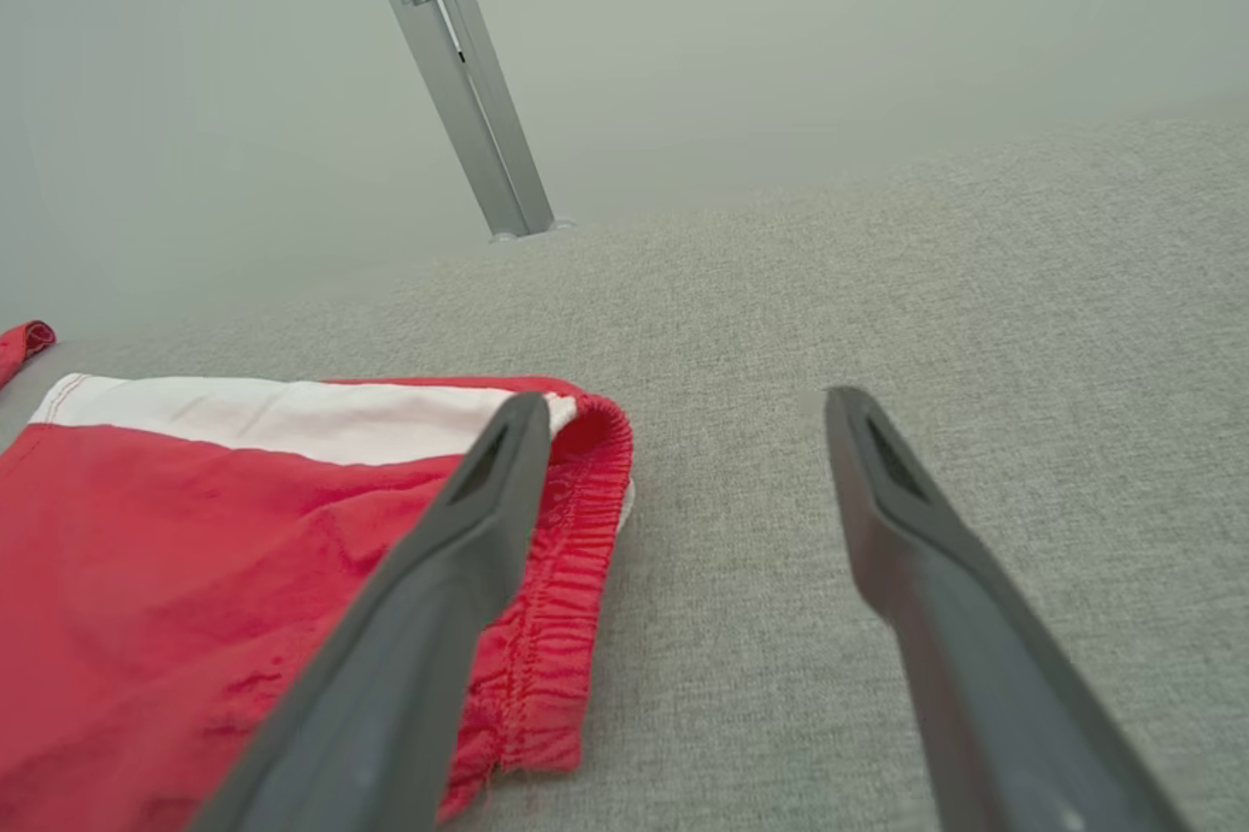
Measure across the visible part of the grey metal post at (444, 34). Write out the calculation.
True size ≈ 7.2 cm
Edges: (411, 48), (482, 19)
Apparent size = √((482 - 411)² + (48 - 19)²) = 77 px
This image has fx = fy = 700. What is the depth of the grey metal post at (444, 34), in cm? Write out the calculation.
Distance = focal length × true size / apparent size = 700 × 7.2 / 77 = 65.5 cm
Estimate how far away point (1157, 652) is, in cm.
15.2
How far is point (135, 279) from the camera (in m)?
0.797
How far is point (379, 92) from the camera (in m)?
0.661
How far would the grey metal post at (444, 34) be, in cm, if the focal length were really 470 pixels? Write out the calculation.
Distance = focal length × true size / apparent size = 470 × 7.2 / 77 = 43.9 cm
